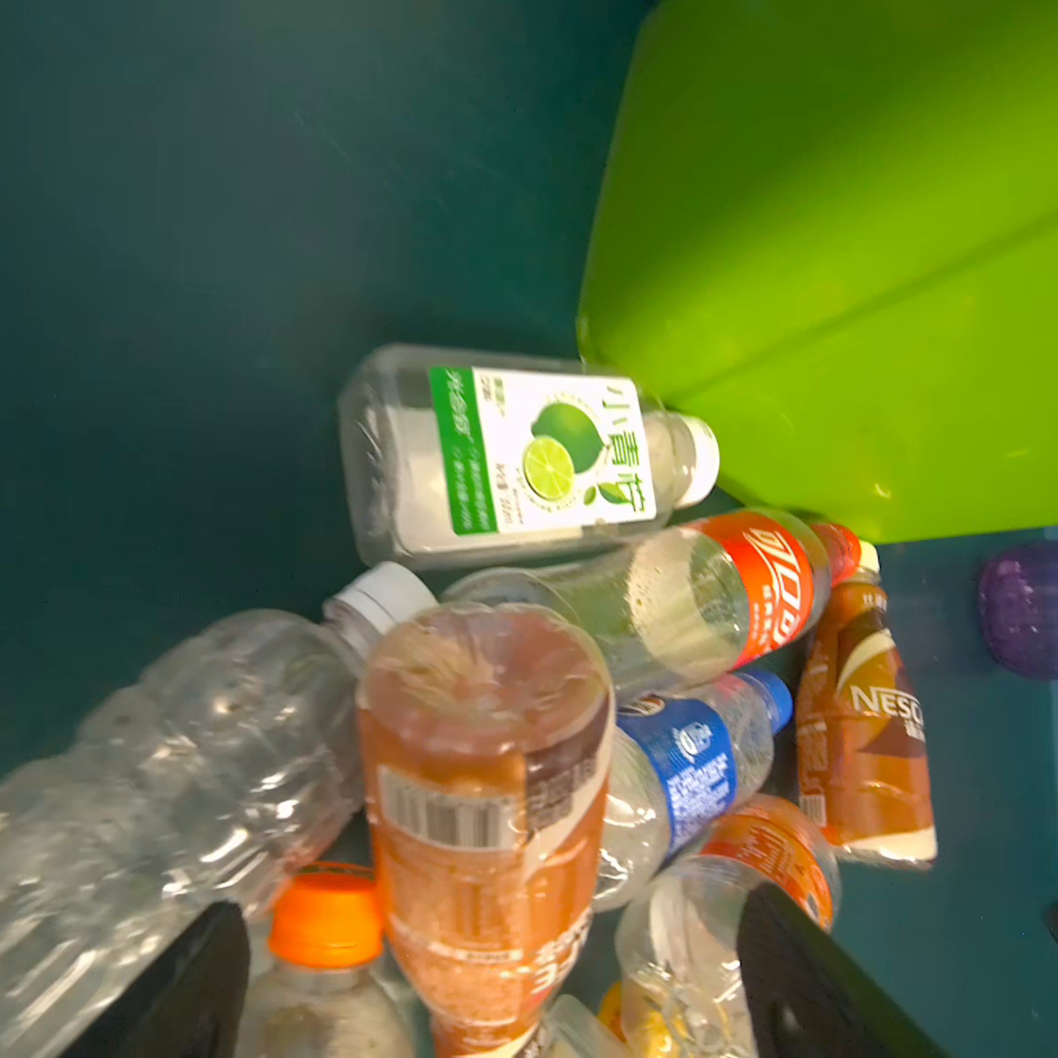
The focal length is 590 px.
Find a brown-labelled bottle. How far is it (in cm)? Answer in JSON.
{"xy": [482, 788], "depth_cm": 11.1}
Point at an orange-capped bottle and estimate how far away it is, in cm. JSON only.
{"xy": [326, 926], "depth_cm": 15.3}
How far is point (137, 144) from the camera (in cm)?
18.3
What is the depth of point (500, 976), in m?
0.134
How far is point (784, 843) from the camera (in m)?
0.226
